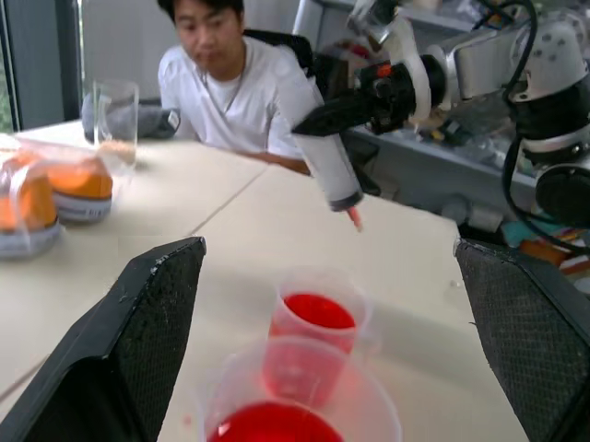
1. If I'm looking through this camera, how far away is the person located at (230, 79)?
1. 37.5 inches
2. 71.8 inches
1. 37.5 inches
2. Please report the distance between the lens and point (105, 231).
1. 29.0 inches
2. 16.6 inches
2. 16.6 inches
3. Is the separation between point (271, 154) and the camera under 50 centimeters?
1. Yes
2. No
2. No
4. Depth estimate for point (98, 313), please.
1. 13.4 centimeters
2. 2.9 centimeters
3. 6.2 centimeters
3. 6.2 centimeters
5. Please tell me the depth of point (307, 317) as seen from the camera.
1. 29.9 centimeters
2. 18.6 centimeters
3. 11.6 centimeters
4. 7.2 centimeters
1. 29.9 centimeters
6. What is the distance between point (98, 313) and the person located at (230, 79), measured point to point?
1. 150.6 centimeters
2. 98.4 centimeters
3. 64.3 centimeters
2. 98.4 centimeters
